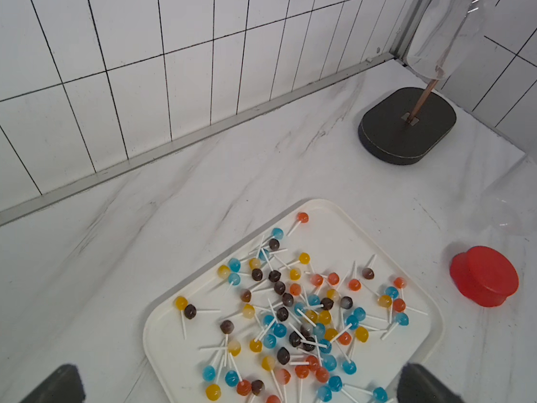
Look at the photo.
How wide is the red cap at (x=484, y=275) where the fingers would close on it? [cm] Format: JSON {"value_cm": 7.2}
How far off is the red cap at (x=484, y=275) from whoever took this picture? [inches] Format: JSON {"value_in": 15.8}
